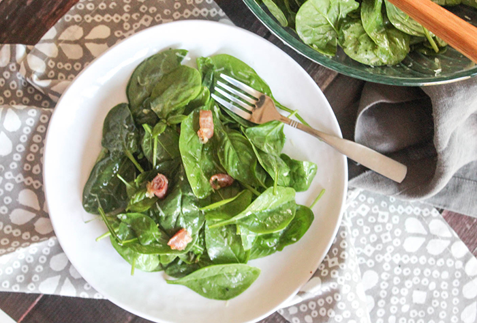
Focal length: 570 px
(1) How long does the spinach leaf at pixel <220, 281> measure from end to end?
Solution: 8cm.
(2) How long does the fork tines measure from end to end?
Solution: 4cm.
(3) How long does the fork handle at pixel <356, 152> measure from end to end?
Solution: 12cm.
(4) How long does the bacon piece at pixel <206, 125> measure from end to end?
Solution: 3cm.
